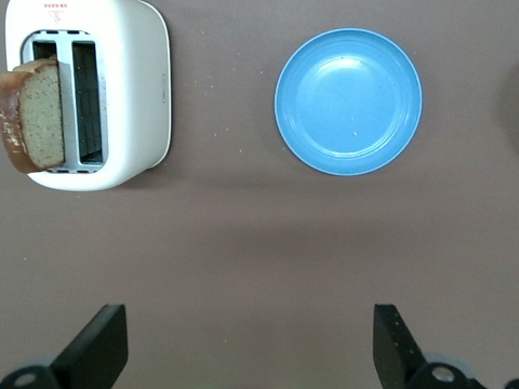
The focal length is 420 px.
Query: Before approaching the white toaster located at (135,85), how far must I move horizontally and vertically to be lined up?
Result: left by 14.5 cm; up by 11.2 cm
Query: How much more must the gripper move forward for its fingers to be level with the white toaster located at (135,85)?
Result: 30.3 cm
